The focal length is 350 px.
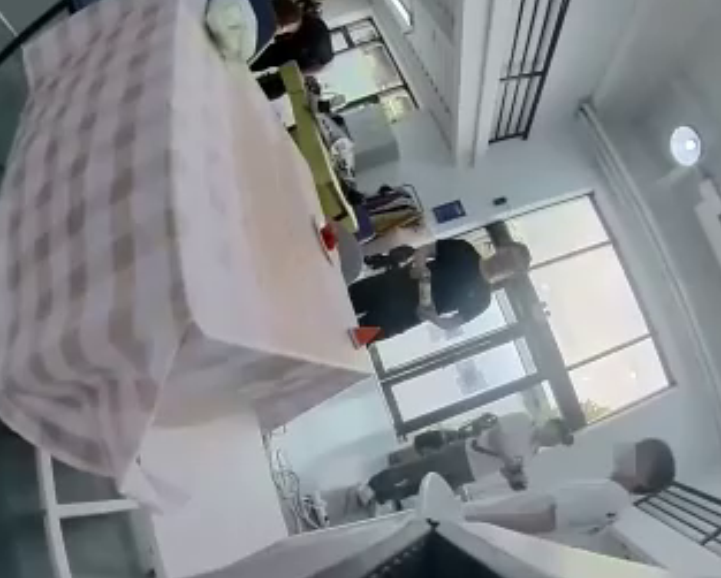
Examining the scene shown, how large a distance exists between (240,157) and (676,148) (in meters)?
5.085

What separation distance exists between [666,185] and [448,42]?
11.865 feet

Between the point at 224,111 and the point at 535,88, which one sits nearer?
the point at 224,111

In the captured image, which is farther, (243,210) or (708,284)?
(708,284)

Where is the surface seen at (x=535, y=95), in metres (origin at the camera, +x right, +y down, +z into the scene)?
(2.256, -2.787, 4.249)

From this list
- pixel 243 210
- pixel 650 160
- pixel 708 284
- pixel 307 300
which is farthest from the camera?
pixel 650 160

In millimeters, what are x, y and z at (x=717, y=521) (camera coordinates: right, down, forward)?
(3877, 2471, 2004)

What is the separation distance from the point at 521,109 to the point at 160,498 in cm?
559.4

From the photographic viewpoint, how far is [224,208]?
1.319 feet

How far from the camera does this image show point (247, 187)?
50.4cm

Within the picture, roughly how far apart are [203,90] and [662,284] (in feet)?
18.577

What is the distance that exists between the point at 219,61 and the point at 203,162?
0.310 metres

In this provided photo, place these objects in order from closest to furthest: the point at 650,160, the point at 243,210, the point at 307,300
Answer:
the point at 243,210
the point at 307,300
the point at 650,160

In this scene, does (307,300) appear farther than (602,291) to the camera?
No

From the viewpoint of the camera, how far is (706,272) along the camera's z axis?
3.379 metres

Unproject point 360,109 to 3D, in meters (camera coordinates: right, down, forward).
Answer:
(-0.072, -2.681, 5.129)

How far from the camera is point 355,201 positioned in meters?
2.411

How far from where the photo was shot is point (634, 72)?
3.579 m

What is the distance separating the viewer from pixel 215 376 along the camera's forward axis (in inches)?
14.98

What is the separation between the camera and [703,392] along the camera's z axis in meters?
3.316

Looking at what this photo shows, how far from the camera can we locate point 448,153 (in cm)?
514.2

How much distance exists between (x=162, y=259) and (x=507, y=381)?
4.808m

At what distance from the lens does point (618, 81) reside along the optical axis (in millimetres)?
3826
